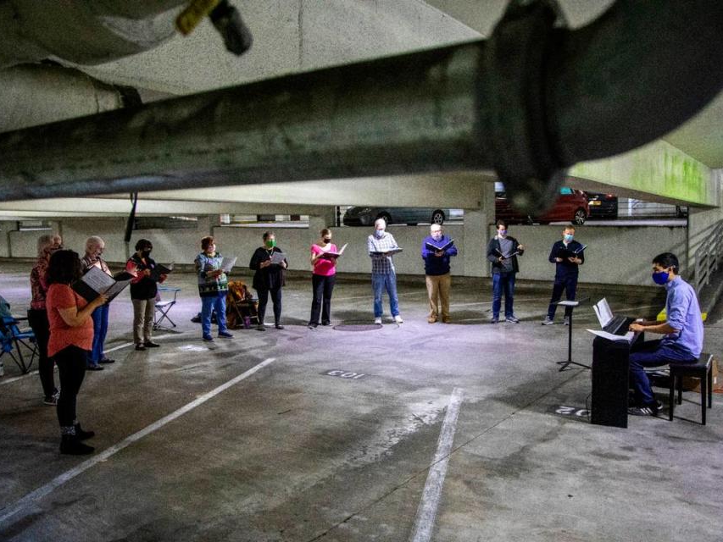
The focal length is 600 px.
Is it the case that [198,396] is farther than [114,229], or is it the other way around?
[114,229]

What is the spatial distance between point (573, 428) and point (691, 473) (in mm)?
1198

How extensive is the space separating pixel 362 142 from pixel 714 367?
668cm

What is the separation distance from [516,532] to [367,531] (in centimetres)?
94

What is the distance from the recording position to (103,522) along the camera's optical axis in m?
4.01

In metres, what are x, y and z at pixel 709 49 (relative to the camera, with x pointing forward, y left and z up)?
(1.22, -0.72, 0.46)

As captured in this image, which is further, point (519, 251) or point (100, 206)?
point (100, 206)

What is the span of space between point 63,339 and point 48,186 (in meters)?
2.71

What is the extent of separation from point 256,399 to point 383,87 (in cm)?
562

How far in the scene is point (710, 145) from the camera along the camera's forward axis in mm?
11538

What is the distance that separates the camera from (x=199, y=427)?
588cm

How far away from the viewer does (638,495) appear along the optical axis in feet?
13.8

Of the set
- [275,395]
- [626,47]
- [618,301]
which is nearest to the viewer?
[626,47]

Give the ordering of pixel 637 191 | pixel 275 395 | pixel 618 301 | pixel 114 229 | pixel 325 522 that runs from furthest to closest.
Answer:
1. pixel 114 229
2. pixel 618 301
3. pixel 637 191
4. pixel 275 395
5. pixel 325 522

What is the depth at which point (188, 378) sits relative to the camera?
7.80 metres

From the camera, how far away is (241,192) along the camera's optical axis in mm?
11955

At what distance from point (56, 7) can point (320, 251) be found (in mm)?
8713

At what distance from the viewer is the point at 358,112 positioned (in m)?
1.70

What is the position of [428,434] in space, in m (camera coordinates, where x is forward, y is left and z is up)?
(5.54, -0.62, -1.52)

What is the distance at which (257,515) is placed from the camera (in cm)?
406

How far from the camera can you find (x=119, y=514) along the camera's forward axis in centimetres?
413

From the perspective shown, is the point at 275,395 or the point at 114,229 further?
the point at 114,229

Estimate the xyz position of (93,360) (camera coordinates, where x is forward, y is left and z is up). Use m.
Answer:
(8.38, 3.73, -1.24)
